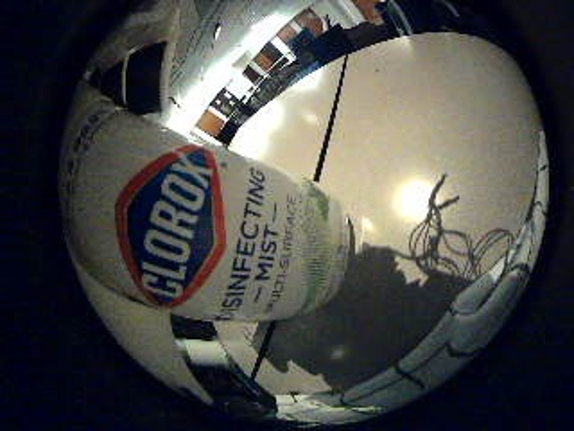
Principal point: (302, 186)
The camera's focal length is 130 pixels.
Operator: Quick one: depth of the surface at column 361, row 264, in metres?
Robot: about 0.103 m
Operator: Looking at this photo, what's the depth of the surface at column 377, row 148, in metres?
Robot: about 0.142 m
Operator: Estimate the distance from the camera to the surface at column 352, row 83. I need it in metres.
Robot: about 0.233 m
Operator: quick q: the surface at column 314, row 87 under 0.8 m from the cam? Reply YES or NO.
Robot: YES
